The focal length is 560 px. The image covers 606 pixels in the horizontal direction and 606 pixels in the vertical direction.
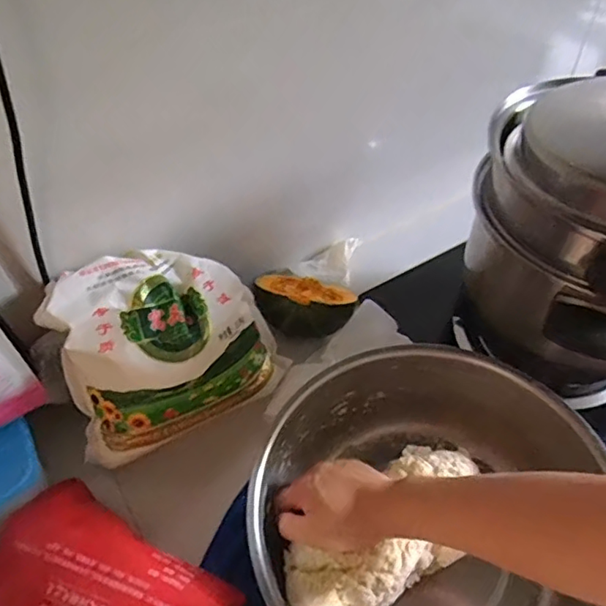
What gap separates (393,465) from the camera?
51.3cm

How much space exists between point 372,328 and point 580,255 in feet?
0.86

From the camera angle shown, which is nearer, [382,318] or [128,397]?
[128,397]

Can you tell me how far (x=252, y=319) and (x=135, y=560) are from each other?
0.25 meters

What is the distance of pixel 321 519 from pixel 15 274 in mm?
357

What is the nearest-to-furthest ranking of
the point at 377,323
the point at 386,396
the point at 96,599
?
the point at 96,599, the point at 386,396, the point at 377,323

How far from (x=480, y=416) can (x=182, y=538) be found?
1.062 ft

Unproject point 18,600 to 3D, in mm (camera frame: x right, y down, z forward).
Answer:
(-222, 232, 439)

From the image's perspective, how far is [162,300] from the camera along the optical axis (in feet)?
1.76

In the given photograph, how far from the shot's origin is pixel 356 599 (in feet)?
1.43

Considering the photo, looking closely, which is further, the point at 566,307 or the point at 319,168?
the point at 319,168

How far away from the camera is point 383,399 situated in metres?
0.58

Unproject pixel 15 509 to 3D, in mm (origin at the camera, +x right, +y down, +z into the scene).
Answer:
(-250, 180, 490)

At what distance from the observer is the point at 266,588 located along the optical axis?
1.371 feet

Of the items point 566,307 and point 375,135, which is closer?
point 566,307

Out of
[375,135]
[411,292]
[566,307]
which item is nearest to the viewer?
[566,307]

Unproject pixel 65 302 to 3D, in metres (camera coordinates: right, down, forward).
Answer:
(-0.218, 0.000, 0.516)

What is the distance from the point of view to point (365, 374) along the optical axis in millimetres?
571

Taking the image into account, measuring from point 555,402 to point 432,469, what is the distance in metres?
0.13

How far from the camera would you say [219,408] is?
0.56 m

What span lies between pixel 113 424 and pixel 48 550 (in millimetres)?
119

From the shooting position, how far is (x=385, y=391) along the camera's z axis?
578 millimetres

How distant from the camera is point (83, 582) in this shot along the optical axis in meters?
0.43
